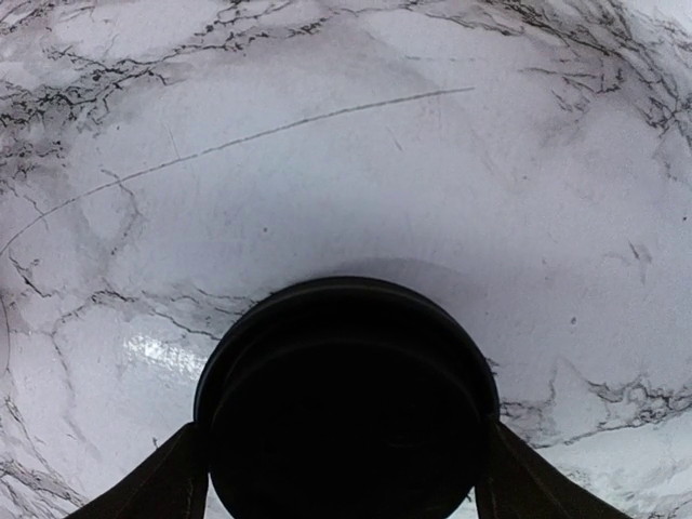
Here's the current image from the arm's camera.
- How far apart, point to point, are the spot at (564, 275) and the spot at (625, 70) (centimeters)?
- 8.0 centimeters.
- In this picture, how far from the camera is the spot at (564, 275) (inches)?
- 4.1 inches.
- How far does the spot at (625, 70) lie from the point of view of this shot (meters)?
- 0.095 meters.
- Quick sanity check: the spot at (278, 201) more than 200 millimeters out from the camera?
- No.
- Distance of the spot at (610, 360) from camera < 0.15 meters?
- Yes.
